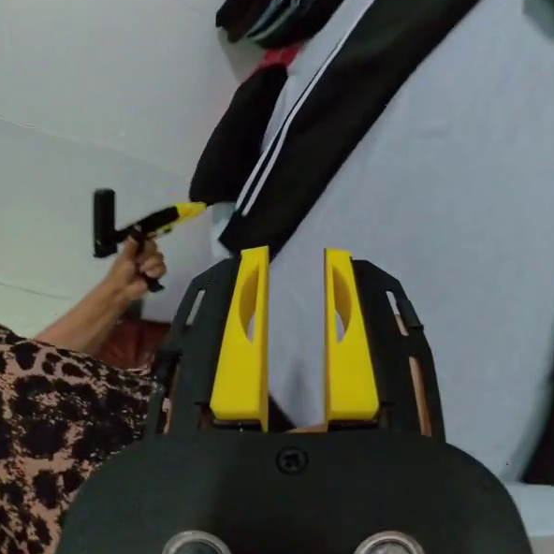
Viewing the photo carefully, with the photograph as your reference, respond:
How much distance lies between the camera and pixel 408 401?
60 mm

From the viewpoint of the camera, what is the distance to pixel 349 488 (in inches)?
1.60

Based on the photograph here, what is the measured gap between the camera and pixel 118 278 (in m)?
0.414

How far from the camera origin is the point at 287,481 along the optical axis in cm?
4.3

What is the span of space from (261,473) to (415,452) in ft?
0.107

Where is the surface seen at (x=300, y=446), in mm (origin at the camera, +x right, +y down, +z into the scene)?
(4, 36, 49)

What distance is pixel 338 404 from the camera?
0.061 meters

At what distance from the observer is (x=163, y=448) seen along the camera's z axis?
49 millimetres

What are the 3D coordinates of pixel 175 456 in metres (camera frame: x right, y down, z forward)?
(-0.023, 0.039, 0.048)

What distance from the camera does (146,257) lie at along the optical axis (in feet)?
1.373

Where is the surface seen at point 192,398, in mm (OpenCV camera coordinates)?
(-23, 33, 65)

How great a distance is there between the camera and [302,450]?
48mm

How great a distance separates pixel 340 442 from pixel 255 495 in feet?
0.067

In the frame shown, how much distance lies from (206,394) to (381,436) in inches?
1.76

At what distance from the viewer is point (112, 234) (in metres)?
0.387
